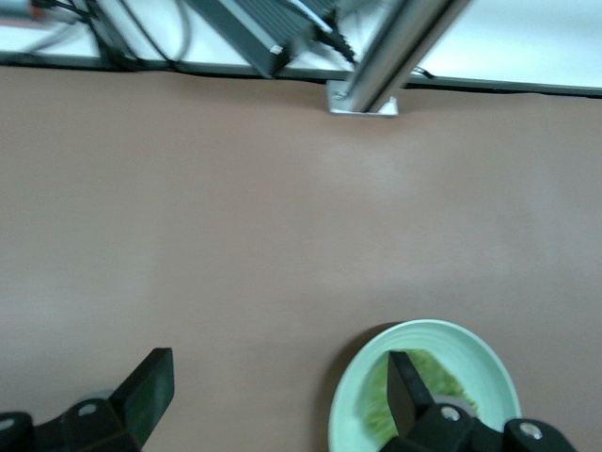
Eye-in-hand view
Prompt: Please estimate how far the mint green plate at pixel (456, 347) lies ahead of the gripper tips along its pointing axis.
Response: Around 0.199 m to go.

Prompt: how do i move the hand so it points straight at the metal post, left/right and up/down
Response: 0.101 m to the right and 0.218 m up, then it's aligned.

Prompt: Is the mint green plate positioned to the left or right of the gripper in this frame?
Response: Right, I think.

Prompt: What's the z-distance of the metal post from the camera?
Response: That's 0.296 m.

